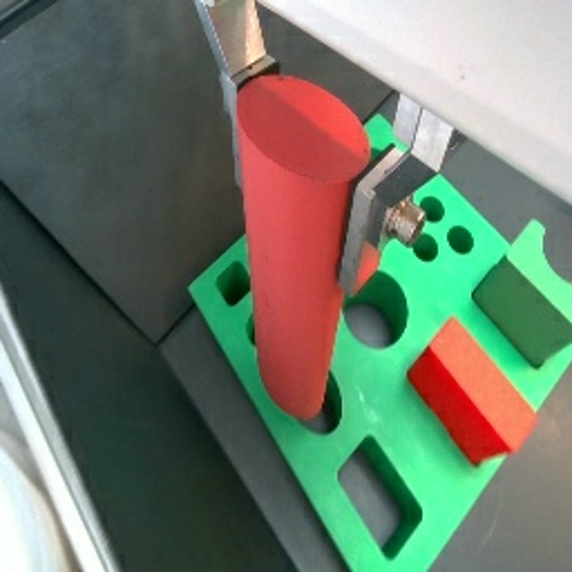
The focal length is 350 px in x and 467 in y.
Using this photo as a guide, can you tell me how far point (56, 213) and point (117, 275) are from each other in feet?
0.191

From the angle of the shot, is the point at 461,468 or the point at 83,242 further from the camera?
the point at 83,242

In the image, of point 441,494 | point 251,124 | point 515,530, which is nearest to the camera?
point 251,124

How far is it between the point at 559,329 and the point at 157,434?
10.72 inches

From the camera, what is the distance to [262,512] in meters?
0.281

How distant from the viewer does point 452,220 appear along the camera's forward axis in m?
0.306

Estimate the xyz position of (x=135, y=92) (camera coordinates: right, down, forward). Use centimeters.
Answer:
(-12.0, -12.2, 28.9)

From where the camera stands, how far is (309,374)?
0.637 feet

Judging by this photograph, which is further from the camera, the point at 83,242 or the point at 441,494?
the point at 83,242

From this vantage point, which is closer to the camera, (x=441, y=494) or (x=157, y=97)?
(x=441, y=494)

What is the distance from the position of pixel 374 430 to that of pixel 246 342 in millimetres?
107

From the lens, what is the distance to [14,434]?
321 millimetres

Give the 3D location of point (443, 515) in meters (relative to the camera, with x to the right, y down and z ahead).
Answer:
(0.109, 0.113, 0.231)

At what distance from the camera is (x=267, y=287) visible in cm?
15.5

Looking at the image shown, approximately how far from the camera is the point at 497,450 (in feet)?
0.676

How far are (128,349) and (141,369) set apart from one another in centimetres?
1.8

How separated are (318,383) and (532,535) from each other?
20.6cm

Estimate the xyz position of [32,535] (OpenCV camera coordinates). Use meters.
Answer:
(-0.202, 0.151, 0.283)

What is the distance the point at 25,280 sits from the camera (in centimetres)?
21.7

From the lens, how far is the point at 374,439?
0.821 ft

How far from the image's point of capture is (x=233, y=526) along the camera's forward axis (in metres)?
0.239

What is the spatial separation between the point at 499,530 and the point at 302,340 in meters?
0.222

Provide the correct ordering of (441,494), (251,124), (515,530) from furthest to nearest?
1. (515,530)
2. (441,494)
3. (251,124)
